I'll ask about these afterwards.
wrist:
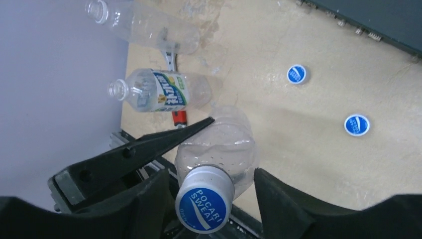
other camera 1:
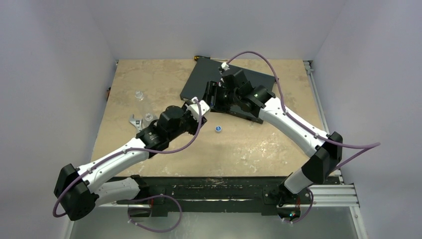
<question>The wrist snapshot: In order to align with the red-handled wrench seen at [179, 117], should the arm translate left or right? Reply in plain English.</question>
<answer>From what I can see, left.</answer>
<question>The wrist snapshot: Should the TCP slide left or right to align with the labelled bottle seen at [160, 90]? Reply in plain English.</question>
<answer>Left.</answer>
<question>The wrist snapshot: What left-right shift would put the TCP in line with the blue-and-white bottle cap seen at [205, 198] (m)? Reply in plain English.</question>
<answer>Roughly 0.003 m left.</answer>
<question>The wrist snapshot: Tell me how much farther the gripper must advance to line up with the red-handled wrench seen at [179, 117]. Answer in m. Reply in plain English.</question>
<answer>0.290 m forward.</answer>
